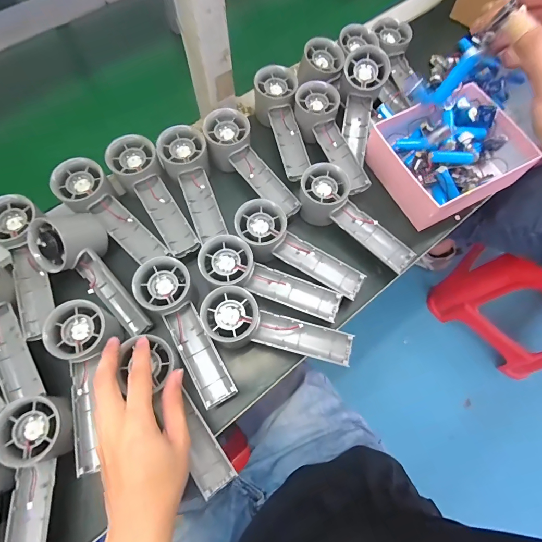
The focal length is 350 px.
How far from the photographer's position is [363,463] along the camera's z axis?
0.454 m

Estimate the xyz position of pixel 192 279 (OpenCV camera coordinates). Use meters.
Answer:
(-0.093, 0.010, 0.414)

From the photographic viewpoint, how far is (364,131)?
461mm

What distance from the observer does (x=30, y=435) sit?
1.018ft

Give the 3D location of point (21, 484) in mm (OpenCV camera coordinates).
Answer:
(-222, 190, 307)

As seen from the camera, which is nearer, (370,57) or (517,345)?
(370,57)

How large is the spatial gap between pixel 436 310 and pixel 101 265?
1.089 metres

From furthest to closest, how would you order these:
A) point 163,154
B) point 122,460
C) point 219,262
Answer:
point 163,154 → point 219,262 → point 122,460

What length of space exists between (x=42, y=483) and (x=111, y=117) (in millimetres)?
850

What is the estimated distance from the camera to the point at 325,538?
36.1 cm

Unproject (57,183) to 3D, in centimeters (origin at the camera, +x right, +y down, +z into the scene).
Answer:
(-23.8, -9.7, 39.0)

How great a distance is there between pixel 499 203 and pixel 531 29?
488 millimetres

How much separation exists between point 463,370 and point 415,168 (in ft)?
3.037

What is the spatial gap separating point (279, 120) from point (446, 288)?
85.9 cm

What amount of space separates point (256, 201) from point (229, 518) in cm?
43.1

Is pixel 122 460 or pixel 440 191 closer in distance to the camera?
pixel 122 460

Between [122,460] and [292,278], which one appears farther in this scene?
[292,278]

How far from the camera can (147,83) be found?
37.88 inches

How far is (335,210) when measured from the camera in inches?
16.18

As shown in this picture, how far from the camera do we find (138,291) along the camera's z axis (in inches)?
13.94

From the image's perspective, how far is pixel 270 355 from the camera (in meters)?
0.386

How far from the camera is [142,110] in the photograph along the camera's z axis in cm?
93.8

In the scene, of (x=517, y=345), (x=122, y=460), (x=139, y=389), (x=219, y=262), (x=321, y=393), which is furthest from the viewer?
(x=517, y=345)
